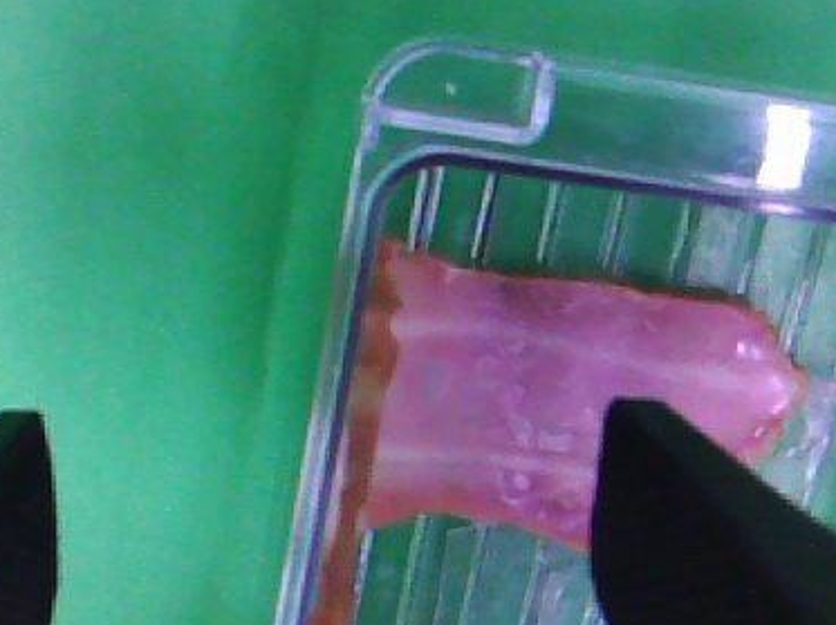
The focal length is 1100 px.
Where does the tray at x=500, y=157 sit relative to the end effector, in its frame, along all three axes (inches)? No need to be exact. right 1 inch; up 1 inch; forward 1 inch
